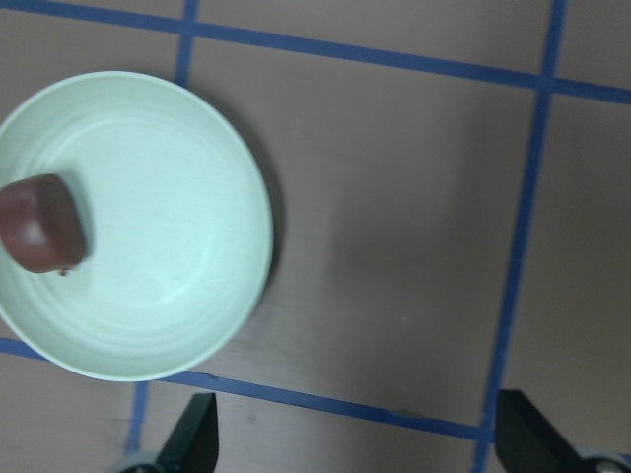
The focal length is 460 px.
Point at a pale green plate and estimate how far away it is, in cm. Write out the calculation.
Pixel: (163, 179)
Endpoints: (136, 74), (136, 379)
Apparent span = 379 - 74 = 305 px
Physical span ~ 19.7 cm
Depth = focal length * physical span / apparent span = 460 * 19.7 / 305 = 29.7 cm
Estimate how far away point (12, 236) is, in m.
0.280
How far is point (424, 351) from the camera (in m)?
0.312
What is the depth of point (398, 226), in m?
0.308
